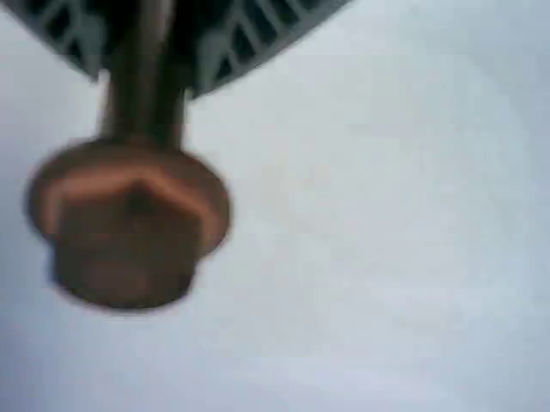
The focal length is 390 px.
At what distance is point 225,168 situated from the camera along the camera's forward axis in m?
0.176

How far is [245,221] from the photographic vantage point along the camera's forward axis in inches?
7.44

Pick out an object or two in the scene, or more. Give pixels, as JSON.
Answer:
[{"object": "white paper sheet", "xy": [413, 257]}, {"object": "copper-coloured bolt", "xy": [129, 224]}]

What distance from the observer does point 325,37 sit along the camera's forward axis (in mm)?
151

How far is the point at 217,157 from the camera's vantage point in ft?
0.569
